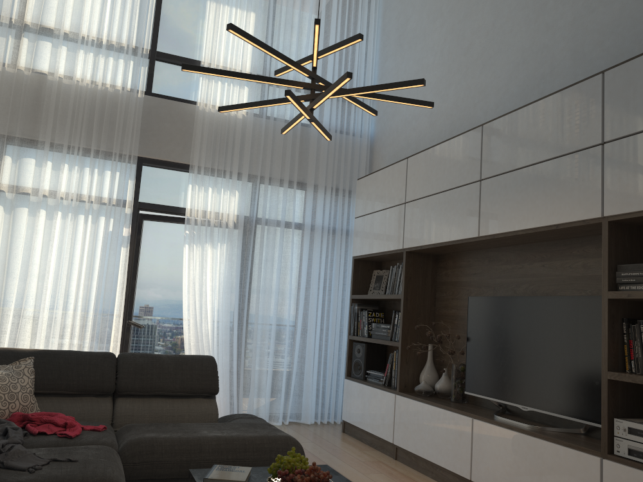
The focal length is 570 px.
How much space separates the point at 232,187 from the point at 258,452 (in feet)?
10.0

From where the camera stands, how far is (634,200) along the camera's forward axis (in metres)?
2.75

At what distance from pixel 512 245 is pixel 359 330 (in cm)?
192

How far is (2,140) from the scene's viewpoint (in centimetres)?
488

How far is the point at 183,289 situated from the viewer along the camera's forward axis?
529 cm

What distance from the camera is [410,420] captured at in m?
4.36

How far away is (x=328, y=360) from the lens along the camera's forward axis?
5.86 metres

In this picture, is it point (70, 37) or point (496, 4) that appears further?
point (70, 37)

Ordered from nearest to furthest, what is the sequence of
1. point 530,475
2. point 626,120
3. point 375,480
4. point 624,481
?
point 624,481, point 626,120, point 530,475, point 375,480

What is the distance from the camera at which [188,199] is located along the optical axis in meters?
5.53

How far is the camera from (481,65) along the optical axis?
460 cm

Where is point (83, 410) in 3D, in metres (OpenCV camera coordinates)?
(-1.41, 1.01, 3.38)

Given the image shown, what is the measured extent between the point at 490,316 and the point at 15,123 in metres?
4.32

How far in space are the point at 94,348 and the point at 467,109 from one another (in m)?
3.86

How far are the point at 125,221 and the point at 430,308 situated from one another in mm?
2839

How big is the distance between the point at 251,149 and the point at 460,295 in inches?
103

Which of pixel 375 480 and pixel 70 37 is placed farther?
pixel 70 37

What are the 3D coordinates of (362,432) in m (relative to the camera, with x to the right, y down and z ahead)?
(0.37, 1.71, 5.11)

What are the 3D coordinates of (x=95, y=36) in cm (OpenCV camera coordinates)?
(-209, -188, 526)

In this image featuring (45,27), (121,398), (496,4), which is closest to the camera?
(121,398)

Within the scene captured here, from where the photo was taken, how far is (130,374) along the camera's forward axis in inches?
141

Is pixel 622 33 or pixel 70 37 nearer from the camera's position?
pixel 622 33

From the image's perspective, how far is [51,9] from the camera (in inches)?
208
